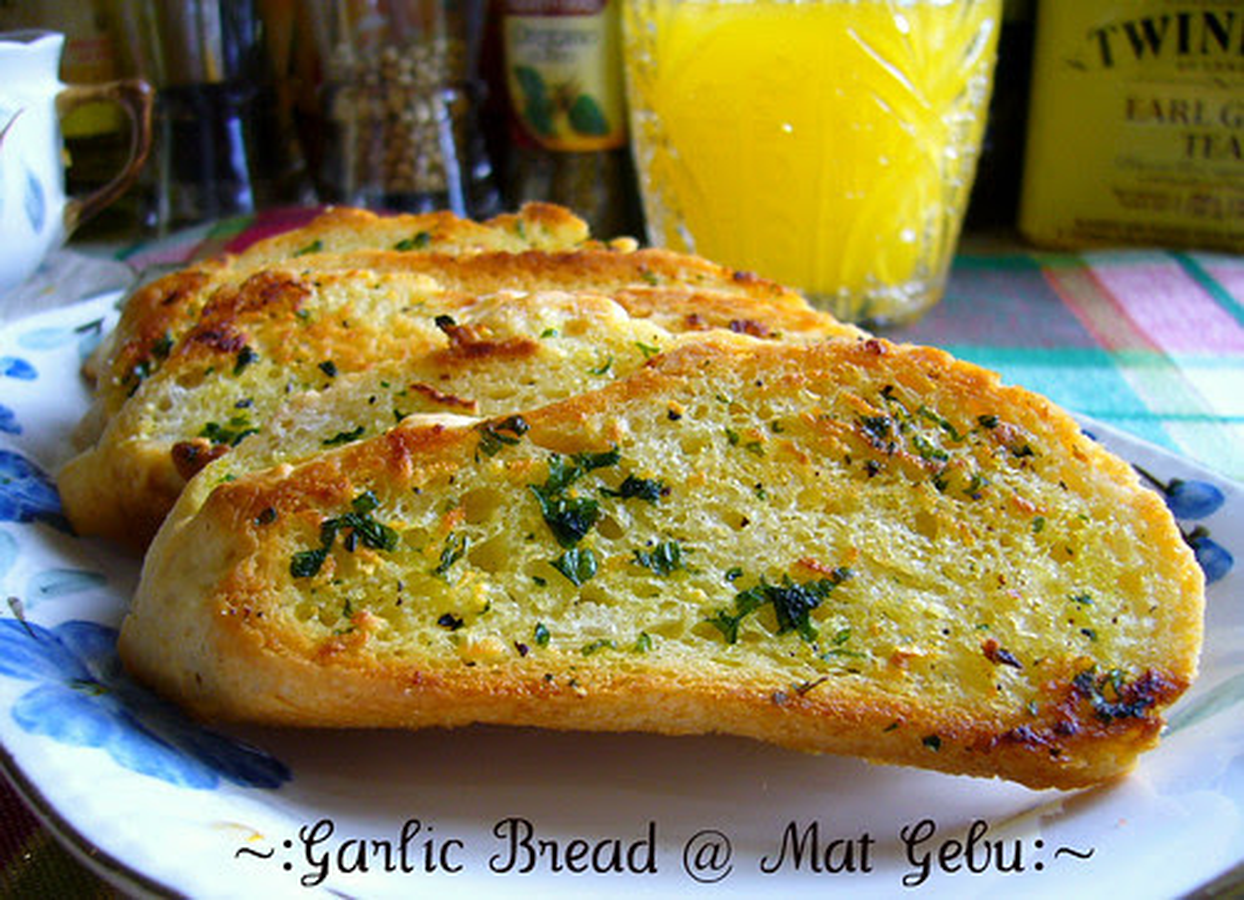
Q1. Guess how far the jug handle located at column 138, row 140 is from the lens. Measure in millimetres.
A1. 453 mm

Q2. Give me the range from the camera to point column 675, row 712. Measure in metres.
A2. 0.266 m

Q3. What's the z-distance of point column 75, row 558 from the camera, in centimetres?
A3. 30.6 cm

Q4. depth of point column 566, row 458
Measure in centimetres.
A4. 29.1 cm

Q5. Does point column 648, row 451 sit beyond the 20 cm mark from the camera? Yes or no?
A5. Yes

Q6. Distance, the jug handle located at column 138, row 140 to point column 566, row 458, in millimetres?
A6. 213 mm

